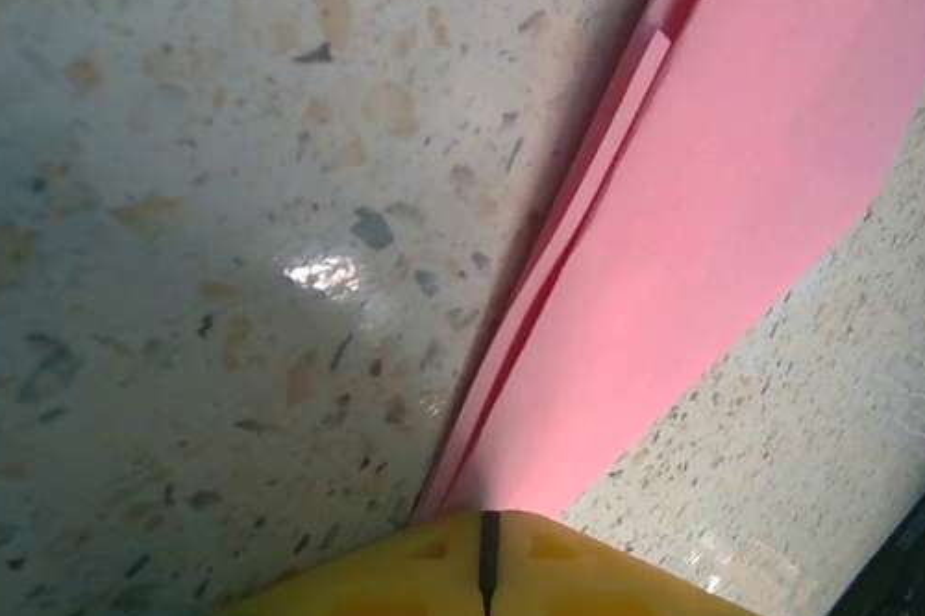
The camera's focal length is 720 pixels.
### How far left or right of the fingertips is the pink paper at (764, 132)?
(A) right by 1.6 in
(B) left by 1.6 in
(A)

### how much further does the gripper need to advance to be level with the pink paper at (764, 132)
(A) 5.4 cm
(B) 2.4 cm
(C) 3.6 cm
(C)

